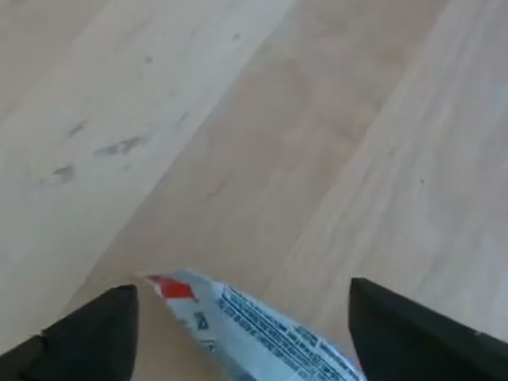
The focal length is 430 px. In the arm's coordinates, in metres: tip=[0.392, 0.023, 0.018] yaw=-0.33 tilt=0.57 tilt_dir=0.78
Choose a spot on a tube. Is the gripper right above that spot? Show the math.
Tube: pixel (271, 359)
Where the gripper would land: (221, 293)
Offset right in the picture ~ 0.012 m
Offset up in the picture ~ -0.018 m
Picture right, in the arm's axes = (cos(yaw), sin(yaw)) = (cos(-0.33), sin(-0.33)) = (0.946, -0.324)
Picture up, in the arm's axes = (-sin(yaw), cos(yaw)) = (0.324, 0.946)
Move = offset right * picture right + offset up * picture up = 0.012 * (0.946, -0.324) + (-0.018) * (0.324, 0.946) = (0.006, -0.021) m
Target = tip + move = (0.392, 0.023) + (0.006, -0.021) = (0.398, 0.002) m
Length of the move = sqrt(0.006**2 + (-0.021)**2) = 0.022 m
Lined up (within 0.02 m)? 0.022 >= 0.02, so no
